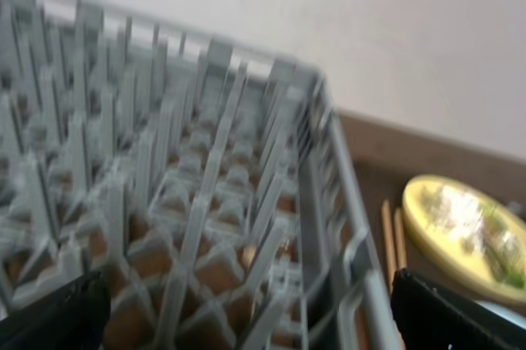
In which direction and by how much should the end effector translate sideways to align with the plate at <465, 265> in mm? Return JSON. Positive means right. -> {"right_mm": 239}
need to line the fingers up with the grey rack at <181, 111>, which way, left or right? Return JSON. -> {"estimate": "left"}
Estimate how much forward motion is left before the fingertips come level with the plate at <465, 265>. (Unit: mm) Return JSON. -> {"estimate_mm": 195}
